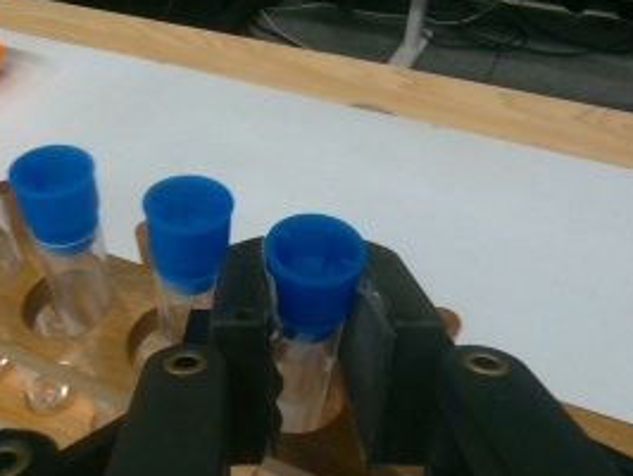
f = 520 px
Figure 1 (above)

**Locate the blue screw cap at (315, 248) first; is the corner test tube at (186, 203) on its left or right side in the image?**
Left

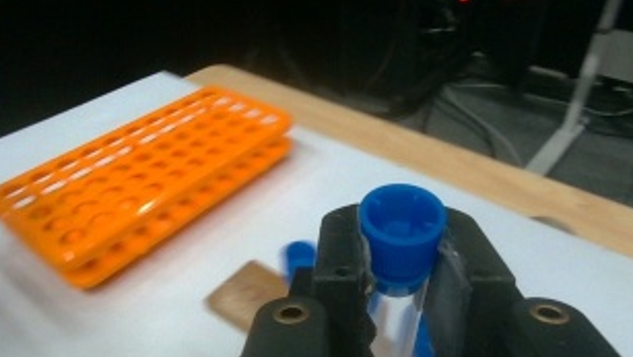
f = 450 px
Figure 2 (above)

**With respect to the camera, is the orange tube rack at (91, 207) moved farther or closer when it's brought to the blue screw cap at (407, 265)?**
Closer

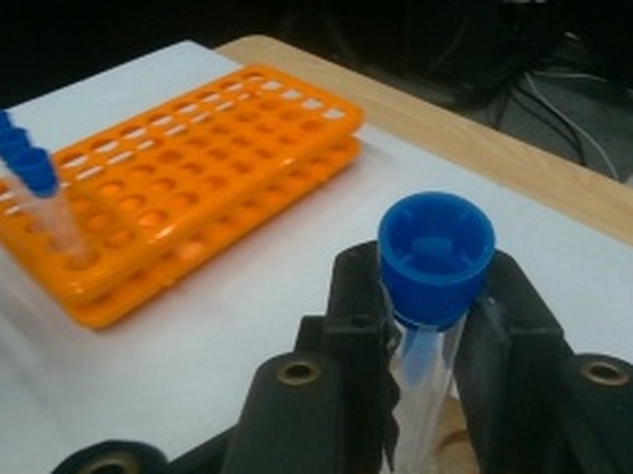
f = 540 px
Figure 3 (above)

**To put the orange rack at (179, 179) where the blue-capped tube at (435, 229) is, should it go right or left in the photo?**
Right

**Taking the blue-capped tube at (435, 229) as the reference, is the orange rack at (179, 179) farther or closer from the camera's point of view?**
Farther

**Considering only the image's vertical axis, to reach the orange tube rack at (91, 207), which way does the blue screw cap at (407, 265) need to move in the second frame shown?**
Up

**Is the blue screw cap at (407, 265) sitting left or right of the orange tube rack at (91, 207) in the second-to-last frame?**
Right

